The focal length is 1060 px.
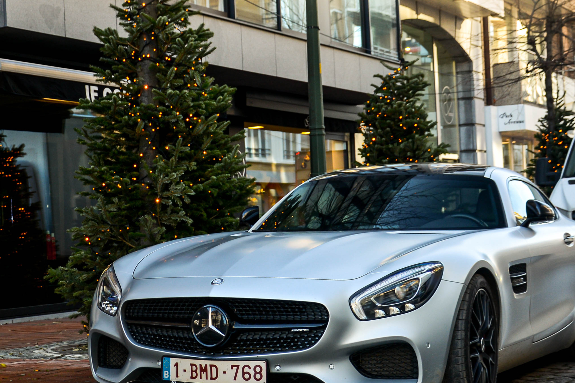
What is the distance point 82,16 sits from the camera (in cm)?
1311

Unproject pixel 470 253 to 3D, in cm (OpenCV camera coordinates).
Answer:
(102, 35, 588)

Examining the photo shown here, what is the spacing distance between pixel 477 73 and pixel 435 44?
1814mm

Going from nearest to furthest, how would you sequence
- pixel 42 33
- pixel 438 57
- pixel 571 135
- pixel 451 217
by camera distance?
pixel 451 217 < pixel 42 33 < pixel 571 135 < pixel 438 57

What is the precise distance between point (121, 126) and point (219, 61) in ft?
21.5

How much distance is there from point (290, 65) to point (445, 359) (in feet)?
40.3

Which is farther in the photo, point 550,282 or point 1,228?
point 1,228

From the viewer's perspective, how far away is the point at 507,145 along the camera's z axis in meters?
33.8

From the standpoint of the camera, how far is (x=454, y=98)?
30012 mm

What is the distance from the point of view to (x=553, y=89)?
3583 centimetres

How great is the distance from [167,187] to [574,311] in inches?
143

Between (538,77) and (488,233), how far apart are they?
1161 inches

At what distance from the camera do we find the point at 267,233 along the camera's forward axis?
6796mm

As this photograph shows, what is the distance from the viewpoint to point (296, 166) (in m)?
21.0

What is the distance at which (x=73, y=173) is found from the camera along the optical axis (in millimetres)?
15286

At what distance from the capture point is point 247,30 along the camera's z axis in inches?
644

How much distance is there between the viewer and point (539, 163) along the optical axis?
13.5m

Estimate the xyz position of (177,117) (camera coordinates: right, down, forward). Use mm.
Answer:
(-952, -642, 9171)

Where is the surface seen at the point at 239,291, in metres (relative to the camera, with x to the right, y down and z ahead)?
(-0.25, 0.52, 5.48)

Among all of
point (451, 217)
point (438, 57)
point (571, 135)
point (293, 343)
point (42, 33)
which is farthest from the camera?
point (438, 57)

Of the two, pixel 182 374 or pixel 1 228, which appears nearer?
pixel 182 374

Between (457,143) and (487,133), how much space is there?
54.3 inches

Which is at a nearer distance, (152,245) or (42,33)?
(152,245)
